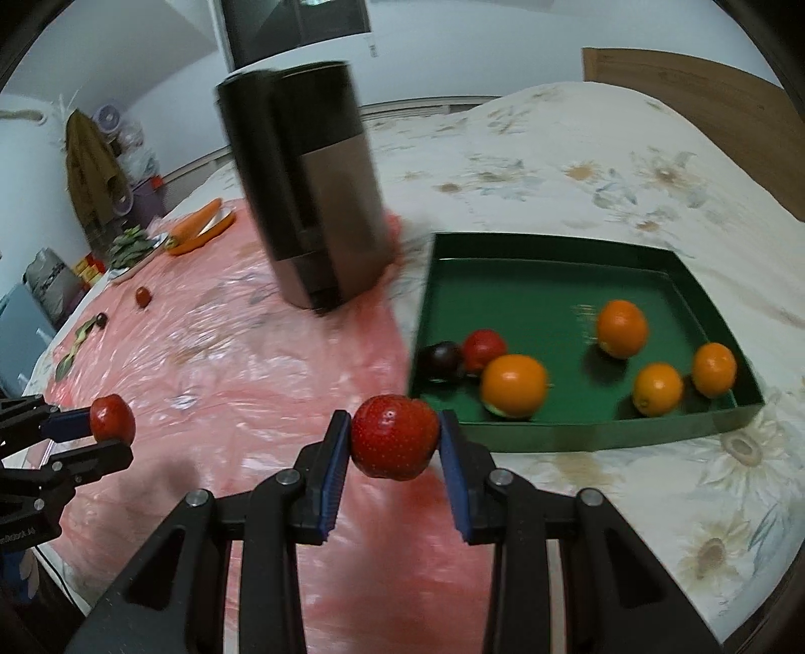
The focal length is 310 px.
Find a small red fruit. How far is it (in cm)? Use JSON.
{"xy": [395, 430], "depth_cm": 10.2}
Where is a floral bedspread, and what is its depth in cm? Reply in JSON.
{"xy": [588, 160], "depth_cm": 45.3}
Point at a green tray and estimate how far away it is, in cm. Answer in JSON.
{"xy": [541, 292], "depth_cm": 26.6}
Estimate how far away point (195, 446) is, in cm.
17.7
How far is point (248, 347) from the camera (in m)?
0.263
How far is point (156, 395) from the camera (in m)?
0.229
